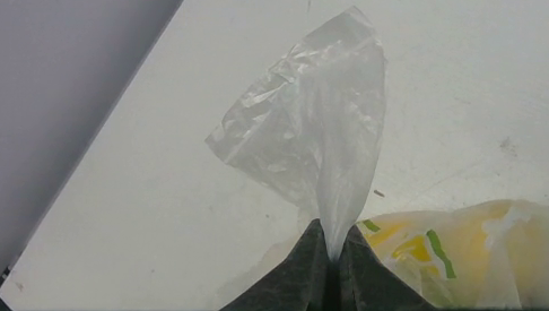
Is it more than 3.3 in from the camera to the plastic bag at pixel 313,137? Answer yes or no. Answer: Yes.
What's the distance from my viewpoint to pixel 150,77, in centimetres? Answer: 68.1
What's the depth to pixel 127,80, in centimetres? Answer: 74.5
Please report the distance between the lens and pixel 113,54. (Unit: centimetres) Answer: 72.0
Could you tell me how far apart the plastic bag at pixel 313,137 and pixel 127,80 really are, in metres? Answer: 0.650
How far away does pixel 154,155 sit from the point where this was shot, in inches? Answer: 24.9
